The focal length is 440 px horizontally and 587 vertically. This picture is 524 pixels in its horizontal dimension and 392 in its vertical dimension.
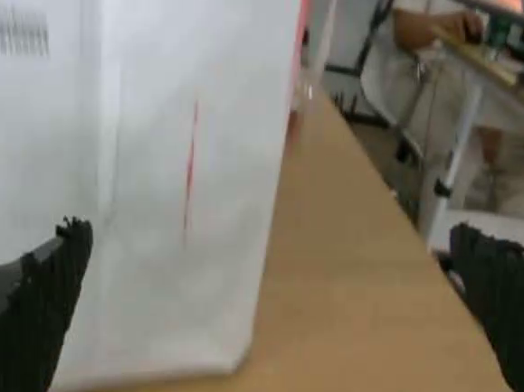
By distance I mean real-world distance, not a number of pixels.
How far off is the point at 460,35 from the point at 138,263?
1.424 m

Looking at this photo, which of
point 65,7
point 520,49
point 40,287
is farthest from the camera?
point 520,49

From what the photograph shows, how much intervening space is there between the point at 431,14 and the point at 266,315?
1646 mm

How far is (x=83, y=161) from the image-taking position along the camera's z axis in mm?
209

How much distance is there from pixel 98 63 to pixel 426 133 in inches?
68.09

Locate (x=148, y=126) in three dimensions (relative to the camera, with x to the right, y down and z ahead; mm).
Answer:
(-55, -25, 214)

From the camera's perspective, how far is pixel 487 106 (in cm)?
128.6

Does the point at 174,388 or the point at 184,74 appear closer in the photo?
the point at 184,74

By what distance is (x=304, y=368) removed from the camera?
1.027 feet

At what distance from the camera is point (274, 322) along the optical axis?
0.340 metres

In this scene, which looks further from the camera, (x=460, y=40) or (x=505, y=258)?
(x=460, y=40)

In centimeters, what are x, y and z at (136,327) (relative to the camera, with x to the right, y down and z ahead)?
(-7.2, 5.7, 24.7)

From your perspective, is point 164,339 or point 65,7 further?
point 164,339

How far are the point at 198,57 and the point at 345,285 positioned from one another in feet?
0.771

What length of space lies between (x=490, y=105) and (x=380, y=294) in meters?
1.067

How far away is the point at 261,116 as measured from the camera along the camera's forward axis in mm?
237

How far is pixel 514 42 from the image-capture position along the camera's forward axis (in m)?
1.324

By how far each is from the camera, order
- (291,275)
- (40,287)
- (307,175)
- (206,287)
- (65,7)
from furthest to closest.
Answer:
1. (307,175)
2. (291,275)
3. (206,287)
4. (65,7)
5. (40,287)

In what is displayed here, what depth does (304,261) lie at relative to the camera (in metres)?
0.407

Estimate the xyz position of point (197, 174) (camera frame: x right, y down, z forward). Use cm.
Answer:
(-3.4, -0.8, 23.1)

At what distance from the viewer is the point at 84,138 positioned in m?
0.206

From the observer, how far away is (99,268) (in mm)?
227

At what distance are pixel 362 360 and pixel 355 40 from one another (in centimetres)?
304.7
